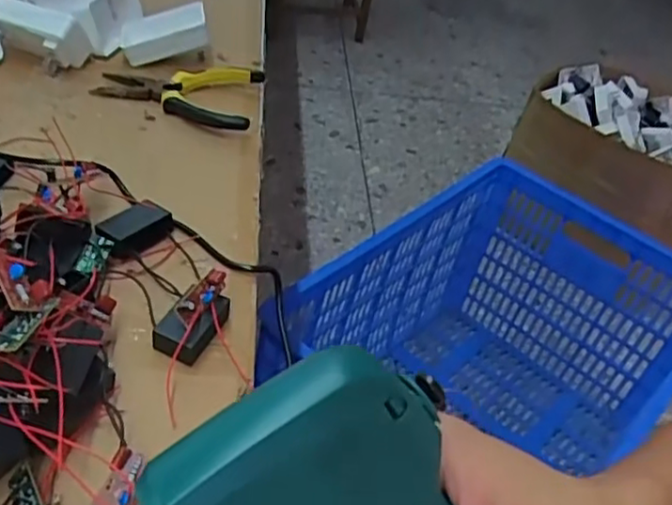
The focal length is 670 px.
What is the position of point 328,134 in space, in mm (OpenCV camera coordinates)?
(-24, -345, 1953)

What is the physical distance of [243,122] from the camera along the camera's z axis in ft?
1.92

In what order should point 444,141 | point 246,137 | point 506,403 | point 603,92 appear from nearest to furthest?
point 246,137 < point 506,403 < point 603,92 < point 444,141

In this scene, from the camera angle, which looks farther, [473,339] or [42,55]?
[473,339]

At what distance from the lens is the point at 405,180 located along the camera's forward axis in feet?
6.28

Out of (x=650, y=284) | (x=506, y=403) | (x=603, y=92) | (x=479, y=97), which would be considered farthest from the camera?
(x=479, y=97)

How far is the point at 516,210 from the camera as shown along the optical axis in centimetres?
135.7

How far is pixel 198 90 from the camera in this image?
0.64 meters

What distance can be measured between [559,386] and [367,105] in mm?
1096

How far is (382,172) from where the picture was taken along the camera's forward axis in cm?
194.6

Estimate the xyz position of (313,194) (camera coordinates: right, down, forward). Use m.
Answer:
(-0.061, -0.155, 1.774)

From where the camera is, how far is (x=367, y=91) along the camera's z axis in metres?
2.22

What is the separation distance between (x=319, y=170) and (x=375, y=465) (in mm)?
1645

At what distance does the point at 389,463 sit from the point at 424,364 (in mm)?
1242

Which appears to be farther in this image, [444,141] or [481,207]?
[444,141]

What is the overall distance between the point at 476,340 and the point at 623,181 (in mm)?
458

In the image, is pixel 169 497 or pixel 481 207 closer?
pixel 169 497

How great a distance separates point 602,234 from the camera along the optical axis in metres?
1.26

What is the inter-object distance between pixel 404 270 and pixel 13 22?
2.727 ft

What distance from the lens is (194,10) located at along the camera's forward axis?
64.4 centimetres

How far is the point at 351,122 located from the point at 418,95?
37.6 cm

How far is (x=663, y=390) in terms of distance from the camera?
1.27 meters

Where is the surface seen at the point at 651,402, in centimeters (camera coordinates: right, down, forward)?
(57.1, 27.1, 130.5)
